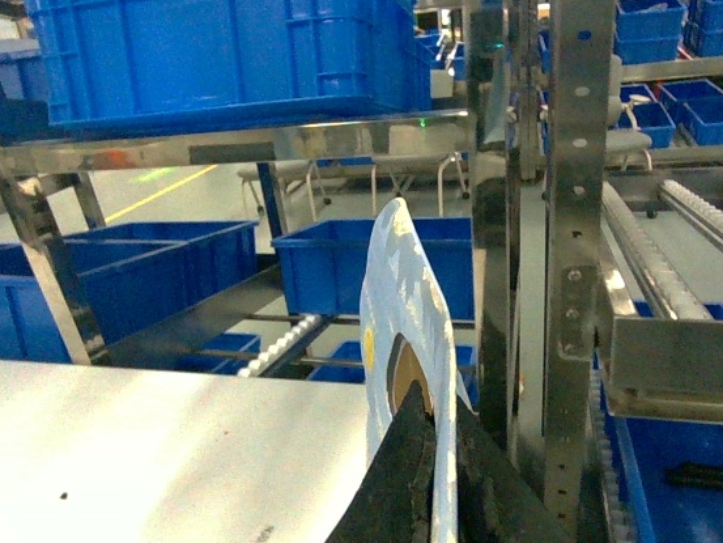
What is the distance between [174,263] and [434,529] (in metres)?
1.194

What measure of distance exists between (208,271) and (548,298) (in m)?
0.934

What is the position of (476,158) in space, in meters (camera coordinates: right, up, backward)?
(0.113, 0.111, -0.513)

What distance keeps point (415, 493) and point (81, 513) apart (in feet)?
2.101

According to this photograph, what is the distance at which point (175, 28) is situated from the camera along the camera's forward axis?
1.880ft

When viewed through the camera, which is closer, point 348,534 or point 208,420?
point 348,534

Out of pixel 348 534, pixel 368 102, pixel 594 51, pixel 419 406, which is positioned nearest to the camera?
pixel 348 534

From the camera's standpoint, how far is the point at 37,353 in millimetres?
987

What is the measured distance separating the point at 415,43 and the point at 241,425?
57.3 centimetres

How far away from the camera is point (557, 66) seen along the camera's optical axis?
0.489 meters

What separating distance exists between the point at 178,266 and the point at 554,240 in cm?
89.2

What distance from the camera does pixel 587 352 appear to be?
60.4cm

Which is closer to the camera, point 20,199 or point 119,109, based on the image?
point 119,109

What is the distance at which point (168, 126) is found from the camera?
63.4 cm

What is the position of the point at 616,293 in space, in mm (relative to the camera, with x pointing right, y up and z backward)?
(276, -24, -557)

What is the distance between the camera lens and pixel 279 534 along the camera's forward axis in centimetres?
51.9

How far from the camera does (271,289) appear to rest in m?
1.438

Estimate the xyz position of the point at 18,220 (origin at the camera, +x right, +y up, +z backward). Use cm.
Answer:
(-47.3, 7.1, -74.3)

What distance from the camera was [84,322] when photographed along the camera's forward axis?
82.8 centimetres

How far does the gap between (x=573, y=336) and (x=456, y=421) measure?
22.37 inches

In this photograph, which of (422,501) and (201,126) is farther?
(201,126)

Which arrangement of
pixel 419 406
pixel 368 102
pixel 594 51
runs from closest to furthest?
pixel 419 406, pixel 594 51, pixel 368 102

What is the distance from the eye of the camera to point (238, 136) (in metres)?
0.588
